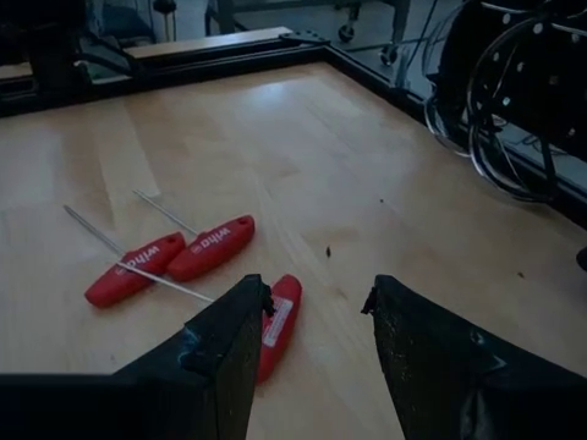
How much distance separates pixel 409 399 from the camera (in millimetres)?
81

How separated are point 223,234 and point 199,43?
47.2 cm

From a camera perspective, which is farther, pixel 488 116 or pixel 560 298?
pixel 488 116

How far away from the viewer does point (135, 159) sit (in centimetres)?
38.6

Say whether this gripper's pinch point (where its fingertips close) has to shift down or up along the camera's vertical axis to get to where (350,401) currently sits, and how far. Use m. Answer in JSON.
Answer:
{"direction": "down", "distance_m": 0.079}

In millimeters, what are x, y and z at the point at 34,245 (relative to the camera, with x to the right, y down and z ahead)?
(-198, 19, 293)

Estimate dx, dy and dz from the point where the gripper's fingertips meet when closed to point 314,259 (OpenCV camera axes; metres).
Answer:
(0.010, 0.010, 0.184)

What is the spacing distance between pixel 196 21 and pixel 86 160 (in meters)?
1.81

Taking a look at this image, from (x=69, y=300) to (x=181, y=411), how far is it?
256mm

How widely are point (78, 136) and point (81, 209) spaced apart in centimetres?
13.4

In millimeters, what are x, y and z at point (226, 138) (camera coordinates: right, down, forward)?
(-72, -87, 423)

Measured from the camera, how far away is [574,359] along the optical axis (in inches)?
9.38

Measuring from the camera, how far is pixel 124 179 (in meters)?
0.36

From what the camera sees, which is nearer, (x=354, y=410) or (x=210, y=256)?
(x=354, y=410)

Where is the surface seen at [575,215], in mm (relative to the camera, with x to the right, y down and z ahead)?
(230, -3, 332)

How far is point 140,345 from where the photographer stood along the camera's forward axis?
0.23 m

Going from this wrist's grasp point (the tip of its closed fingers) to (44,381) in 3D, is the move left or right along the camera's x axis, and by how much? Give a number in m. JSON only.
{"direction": "left", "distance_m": 0.027}

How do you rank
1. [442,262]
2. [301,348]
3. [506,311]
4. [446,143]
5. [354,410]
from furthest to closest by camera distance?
[446,143] > [442,262] > [506,311] > [301,348] > [354,410]

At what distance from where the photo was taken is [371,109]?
1.590 feet

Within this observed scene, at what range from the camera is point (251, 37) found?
663 mm

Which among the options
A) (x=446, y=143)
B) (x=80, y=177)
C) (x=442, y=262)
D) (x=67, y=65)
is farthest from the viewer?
(x=67, y=65)

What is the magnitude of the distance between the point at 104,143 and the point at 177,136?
0.250 feet

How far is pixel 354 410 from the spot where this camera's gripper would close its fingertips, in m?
0.13

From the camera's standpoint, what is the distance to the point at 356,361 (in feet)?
0.76

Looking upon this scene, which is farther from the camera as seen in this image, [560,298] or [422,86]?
[422,86]

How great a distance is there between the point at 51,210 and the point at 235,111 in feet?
0.76

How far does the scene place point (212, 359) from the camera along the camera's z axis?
0.06 meters
